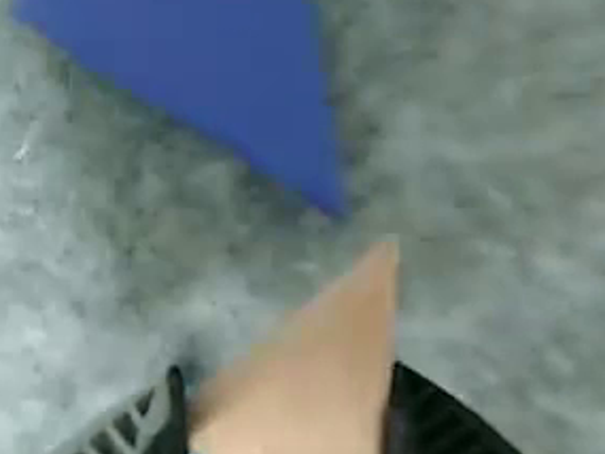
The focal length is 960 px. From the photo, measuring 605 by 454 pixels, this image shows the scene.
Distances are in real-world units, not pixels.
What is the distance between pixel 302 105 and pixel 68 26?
3.0 cm

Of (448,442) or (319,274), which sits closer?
(448,442)

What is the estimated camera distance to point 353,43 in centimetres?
12.7

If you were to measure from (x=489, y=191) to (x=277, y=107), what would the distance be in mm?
34

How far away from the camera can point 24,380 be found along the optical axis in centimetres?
14.7

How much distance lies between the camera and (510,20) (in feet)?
0.413

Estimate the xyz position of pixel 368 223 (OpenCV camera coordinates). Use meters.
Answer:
(0.009, 0.000, 0.136)

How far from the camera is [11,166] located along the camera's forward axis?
135mm

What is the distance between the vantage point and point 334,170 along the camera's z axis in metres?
0.125

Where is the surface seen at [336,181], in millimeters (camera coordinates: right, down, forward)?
(5, -6, 129)

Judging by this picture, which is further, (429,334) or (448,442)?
(429,334)

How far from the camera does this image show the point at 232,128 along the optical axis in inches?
4.79

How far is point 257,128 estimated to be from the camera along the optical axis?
122 millimetres

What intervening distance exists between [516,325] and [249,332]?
40mm

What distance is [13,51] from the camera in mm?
130

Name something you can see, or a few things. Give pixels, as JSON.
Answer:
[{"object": "tan triangle", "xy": [310, 425]}]

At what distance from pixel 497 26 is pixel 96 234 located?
0.063 meters
